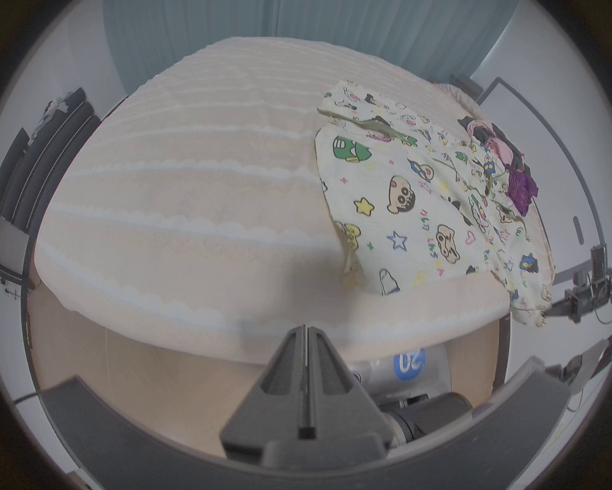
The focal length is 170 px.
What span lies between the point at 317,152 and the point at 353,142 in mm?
55

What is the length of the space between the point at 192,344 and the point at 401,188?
0.27 meters

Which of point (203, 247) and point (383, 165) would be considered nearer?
point (203, 247)

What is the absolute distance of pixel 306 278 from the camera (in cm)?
13.8

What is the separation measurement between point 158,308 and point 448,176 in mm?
418

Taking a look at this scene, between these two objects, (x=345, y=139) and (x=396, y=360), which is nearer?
(x=345, y=139)

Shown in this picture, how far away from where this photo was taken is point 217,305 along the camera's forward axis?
122 mm

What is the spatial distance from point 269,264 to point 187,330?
0.09 m

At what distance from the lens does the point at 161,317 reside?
106 mm

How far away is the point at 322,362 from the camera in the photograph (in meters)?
0.06

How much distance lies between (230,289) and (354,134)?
0.26 metres

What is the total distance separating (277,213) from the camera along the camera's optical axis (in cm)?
15.3

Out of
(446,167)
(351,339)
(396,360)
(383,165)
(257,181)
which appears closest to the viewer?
(351,339)

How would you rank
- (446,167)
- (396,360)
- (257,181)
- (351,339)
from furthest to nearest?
(396,360) → (446,167) → (257,181) → (351,339)

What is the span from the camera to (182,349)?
109mm

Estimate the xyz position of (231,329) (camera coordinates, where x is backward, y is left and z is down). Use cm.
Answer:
(-11.9, 5.9, 6.8)

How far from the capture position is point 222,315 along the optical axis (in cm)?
12.0

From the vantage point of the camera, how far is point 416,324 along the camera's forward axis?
0.14m

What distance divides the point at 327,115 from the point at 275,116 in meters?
0.08

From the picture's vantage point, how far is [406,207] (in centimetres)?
17.4

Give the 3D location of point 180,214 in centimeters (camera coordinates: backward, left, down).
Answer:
(-13.9, 12.2, -3.0)

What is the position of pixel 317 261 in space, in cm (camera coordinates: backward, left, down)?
(-14.4, -1.1, 1.5)

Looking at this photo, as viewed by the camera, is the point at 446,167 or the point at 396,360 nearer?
the point at 446,167
